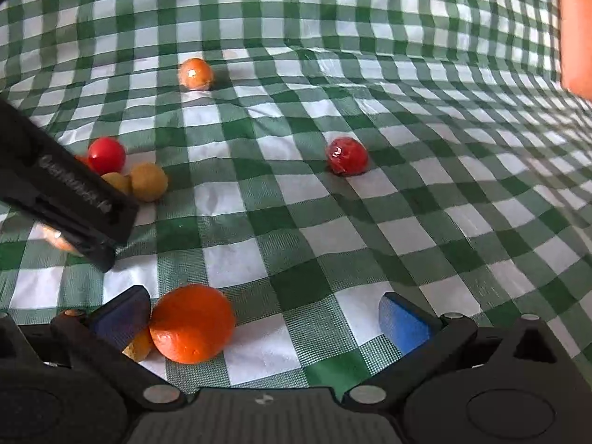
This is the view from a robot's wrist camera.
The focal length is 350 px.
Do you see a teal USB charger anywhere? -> No
